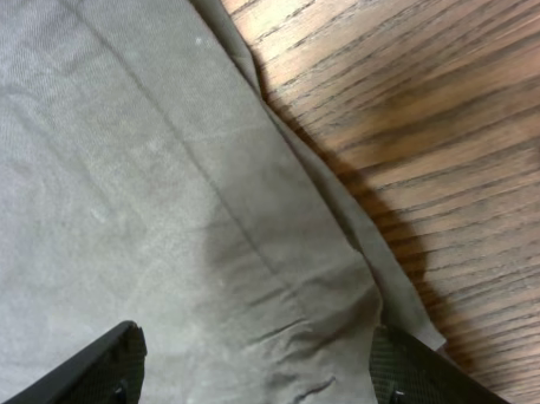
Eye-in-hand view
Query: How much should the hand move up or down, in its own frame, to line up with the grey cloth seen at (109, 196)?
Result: Up 0.9 cm.
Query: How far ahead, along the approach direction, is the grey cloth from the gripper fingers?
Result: Approximately 7.0 cm.
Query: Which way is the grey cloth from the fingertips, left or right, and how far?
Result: Left 6.0 cm.
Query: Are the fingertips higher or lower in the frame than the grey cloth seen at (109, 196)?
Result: Lower.
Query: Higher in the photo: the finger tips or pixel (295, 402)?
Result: The finger tips.
